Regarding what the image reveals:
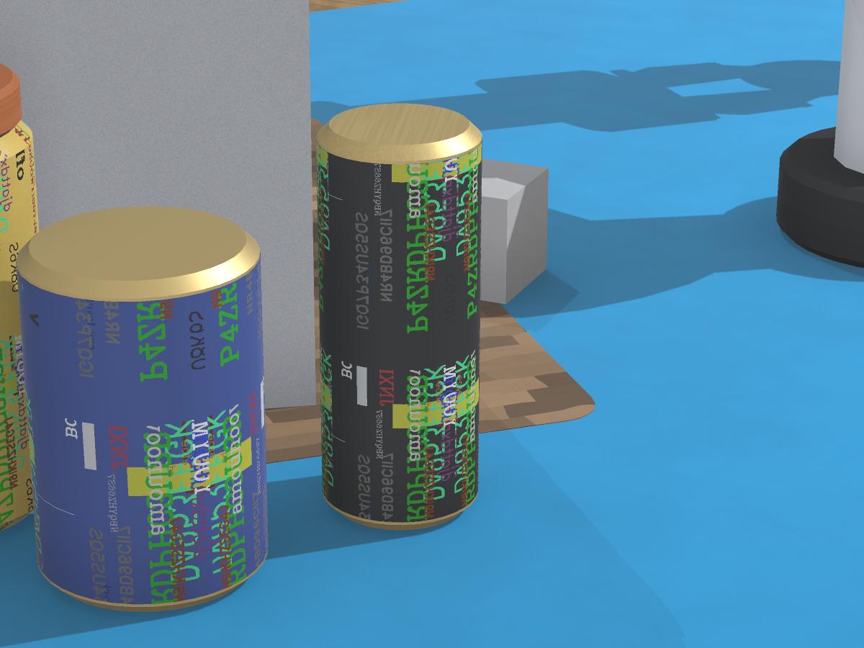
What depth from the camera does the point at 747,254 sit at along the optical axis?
39.21 inches

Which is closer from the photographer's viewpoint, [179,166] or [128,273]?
[128,273]

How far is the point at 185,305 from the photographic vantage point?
2.173 feet

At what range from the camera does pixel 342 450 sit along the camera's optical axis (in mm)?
745

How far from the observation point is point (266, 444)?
0.813 m

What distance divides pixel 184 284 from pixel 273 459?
0.152m

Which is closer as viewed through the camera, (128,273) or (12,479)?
(128,273)

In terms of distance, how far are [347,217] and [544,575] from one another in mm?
130

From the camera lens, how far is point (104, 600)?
69.7 centimetres

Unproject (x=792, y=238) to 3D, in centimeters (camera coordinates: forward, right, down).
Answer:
(100.4, 16.0, -3.8)

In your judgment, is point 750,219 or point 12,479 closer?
point 12,479

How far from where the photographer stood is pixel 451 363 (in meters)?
0.731

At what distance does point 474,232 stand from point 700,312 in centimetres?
23.1

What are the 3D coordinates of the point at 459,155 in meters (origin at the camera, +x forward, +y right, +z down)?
(0.707, 0.009, -0.053)

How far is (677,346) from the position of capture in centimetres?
89.9

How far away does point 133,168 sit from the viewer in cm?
79.8

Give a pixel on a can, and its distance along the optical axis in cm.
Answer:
[399, 313], 71.8 cm

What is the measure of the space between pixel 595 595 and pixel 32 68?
0.265m
